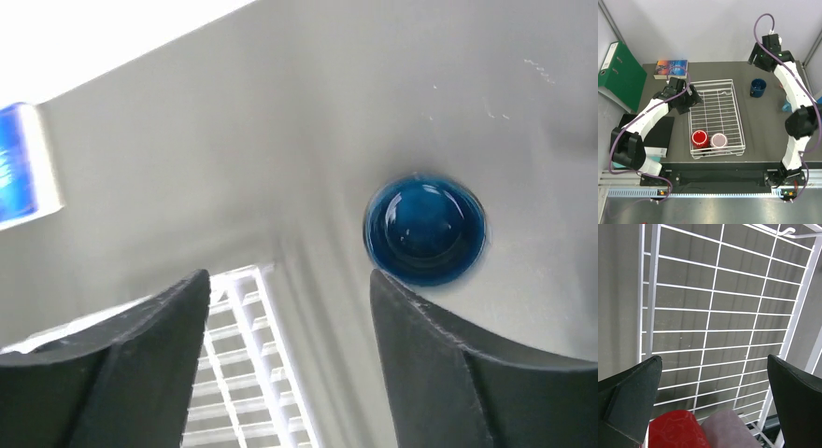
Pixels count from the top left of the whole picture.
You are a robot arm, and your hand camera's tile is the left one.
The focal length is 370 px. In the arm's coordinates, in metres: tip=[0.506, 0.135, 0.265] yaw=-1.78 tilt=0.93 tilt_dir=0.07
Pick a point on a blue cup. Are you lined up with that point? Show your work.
Blue cup: at (425, 229)
Spot straight below the gripper: (372, 248)
Gap right in the picture: about 0.051 m
Gap up in the picture: about 0.019 m
Picture right, in the arm's axes = (cos(yaw), sin(yaw)) = (cos(-1.78), sin(-1.78)) = (-0.208, -0.978)
Picture up, in the arm's axes = (-sin(yaw), cos(yaw)) = (0.978, -0.208)
Move = gap right * picture right + gap up * picture up = 0.051 * (-0.208, -0.978) + 0.019 * (0.978, -0.208) = (0.008, -0.054) m
Goal = tip + move = (0.506, 0.135) + (0.008, -0.054) = (0.514, 0.081) m
Length of the move = sqrt(0.008^2 + (-0.054)^2) = 0.055 m
Lined up (within 0.02 m)? 0.055 >= 0.02, so no
